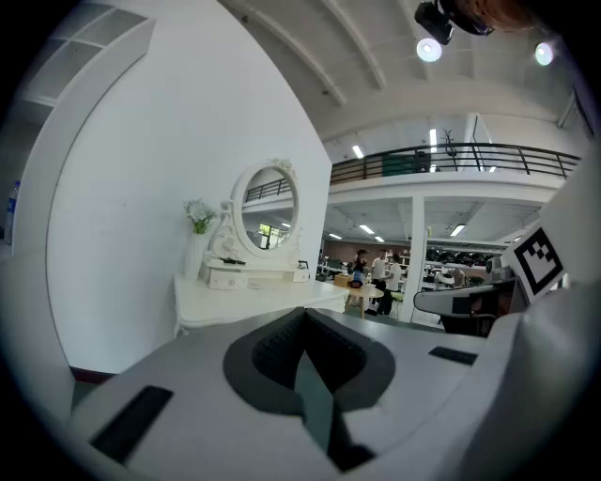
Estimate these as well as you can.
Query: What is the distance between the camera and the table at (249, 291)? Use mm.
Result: Around 579mm.
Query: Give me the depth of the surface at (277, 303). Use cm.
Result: Estimated at 50.9cm.
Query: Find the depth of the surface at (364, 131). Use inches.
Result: I'd estimate 146.6in.
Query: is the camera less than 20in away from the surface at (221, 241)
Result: no
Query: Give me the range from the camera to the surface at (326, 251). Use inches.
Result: About 238.4in from the camera.
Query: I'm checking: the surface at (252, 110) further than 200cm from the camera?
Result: no
